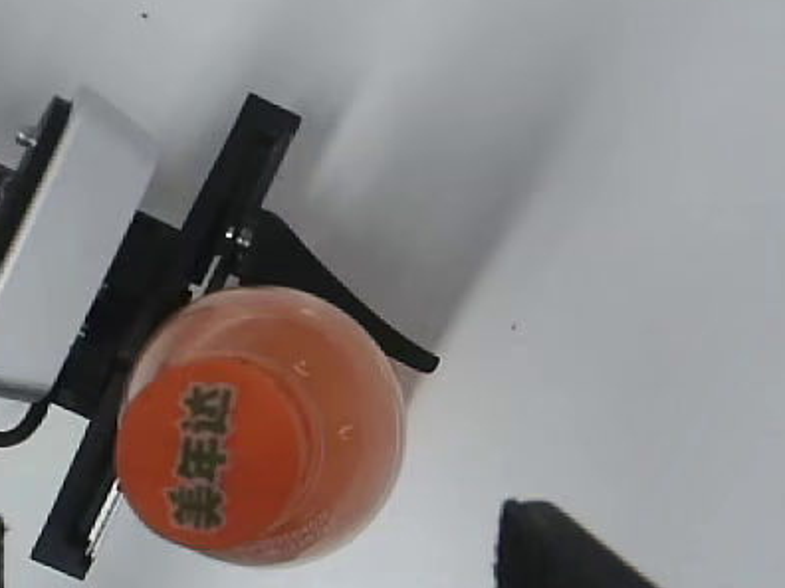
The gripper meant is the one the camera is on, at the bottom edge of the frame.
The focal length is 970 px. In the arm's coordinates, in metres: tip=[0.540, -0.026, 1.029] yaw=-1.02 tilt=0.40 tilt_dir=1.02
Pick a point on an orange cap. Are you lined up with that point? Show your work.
Orange cap: pixel (215, 452)
Where the gripper would land: (284, 531)
Offset right in the image ~ -0.011 m
Offset up in the image ~ 0.013 m
Image right, in the arm's axes = (cos(yaw), sin(yaw)) = (cos(-1.02), sin(-1.02)) = (0.523, -0.852)
Image up, in the arm's axes = (-sin(yaw), cos(yaw)) = (0.852, 0.523)
Move = offset right * image right + offset up * image up = -0.011 * (0.523, -0.852) + 0.013 * (0.852, 0.523) = (0.005, 0.016) m
Goal = tip + move = (0.540, -0.026) + (0.005, 0.016) = (0.545, -0.010) m
Distance to move = sqrt(0.005**2 + 0.016**2) = 0.017 m
Lined up (within 0.02 m)? 0.017 < 0.02, so yes
